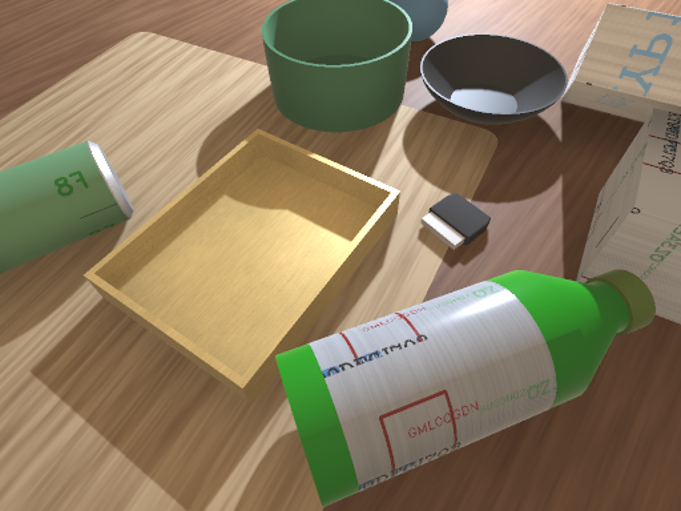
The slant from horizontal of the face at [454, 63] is 44 deg.
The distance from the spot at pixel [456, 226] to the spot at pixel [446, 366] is 12.8 centimeters.
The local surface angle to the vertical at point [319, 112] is 2 deg.
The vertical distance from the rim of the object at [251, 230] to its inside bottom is 1.9 centimeters.
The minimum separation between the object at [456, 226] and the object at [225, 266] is 1.7 centimeters.
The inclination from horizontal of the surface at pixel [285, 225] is 0 deg.
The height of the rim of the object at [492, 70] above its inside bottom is 2.8 centimeters.
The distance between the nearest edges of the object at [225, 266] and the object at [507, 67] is 8.7 centimeters.
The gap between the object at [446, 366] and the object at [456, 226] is 4.8 centimeters.
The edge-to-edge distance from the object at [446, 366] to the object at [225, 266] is 0.9 centimeters.
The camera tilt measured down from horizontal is 54 deg.
